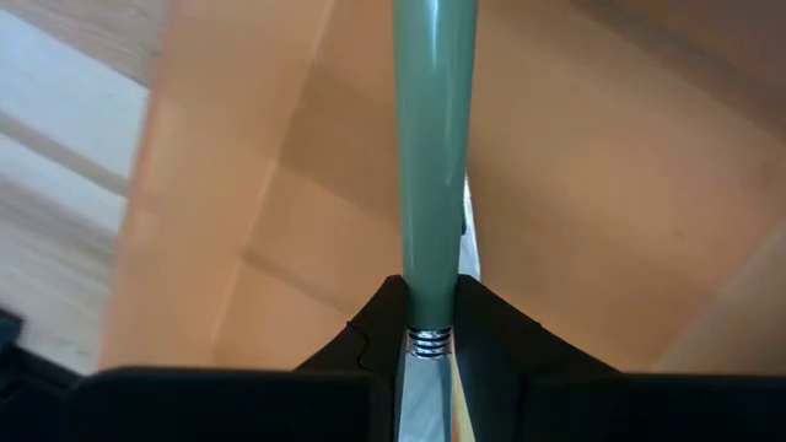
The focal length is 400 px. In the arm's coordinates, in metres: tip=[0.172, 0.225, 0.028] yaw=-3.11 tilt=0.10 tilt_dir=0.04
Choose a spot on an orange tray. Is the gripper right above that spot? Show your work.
Orange tray: at (245, 184)
Where the gripper would land: (431, 290)
Error right in the image ≈ -0.069 m
Error up in the image ≈ 0.017 m
Image right, in the arm's axes = (cos(yaw), sin(yaw)) = (cos(-3.11), sin(-3.11)) = (-1.000, -0.032)
Image up, in the arm's axes = (-sin(yaw), cos(yaw)) = (0.032, -1.000)
Move = error right · image right + error up · image up = -0.069 · (-1.000, -0.032) + 0.017 · (0.032, -1.000) = (0.070, -0.015) m
Goal = tip + move = (0.172, 0.225) + (0.070, -0.015) = (0.242, 0.210) m
Length of the move = √(0.070² + (-0.015)²) = 0.072 m
Lined up (within 0.02 m)? 0.072 ≥ 0.02, so no
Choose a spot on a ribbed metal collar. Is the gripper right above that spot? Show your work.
Ribbed metal collar: at (426, 345)
Where the gripper would land: (431, 290)
Error right in the image ≈ -0.001 m
Error up in the image ≈ -0.007 m
Image right, in the arm's axes = (cos(yaw), sin(yaw)) = (cos(-3.11), sin(-3.11)) = (-1.000, -0.032)
Image up, in the arm's axes = (-sin(yaw), cos(yaw)) = (0.032, -1.000)
Move = error right · image right + error up · image up = -0.001 · (-1.000, -0.032) + (-0.007) · (0.032, -1.000) = (0.001, 0.007) m
Goal = tip + move = (0.172, 0.225) + (0.001, 0.007) = (0.173, 0.232) m
Length of the move = √(0.001² + 0.007²) = 0.007 m
Lined up (within 0.02 m)? 0.007 < 0.02, so yes
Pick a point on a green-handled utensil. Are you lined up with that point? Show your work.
Green-handled utensil: at (434, 147)
Where the gripper would land: (431, 290)
Error right in the image ≈ -0.001 m
Error up in the image ≈ 0.042 m
Image right, in the arm's axes = (cos(yaw), sin(yaw)) = (cos(-3.11), sin(-3.11)) = (-1.000, -0.032)
Image up, in the arm's axes = (-sin(yaw), cos(yaw)) = (0.032, -1.000)
Move = error right · image right + error up · image up = -0.001 · (-1.000, -0.032) + 0.042 · (0.032, -1.000) = (0.002, -0.042) m
Goal = tip + move = (0.172, 0.225) + (0.002, -0.042) = (0.174, 0.183) m
Length of the move = √(0.002² + (-0.042)²) = 0.042 m
Lined up (within 0.02 m)? 0.042 ≥ 0.02, so no
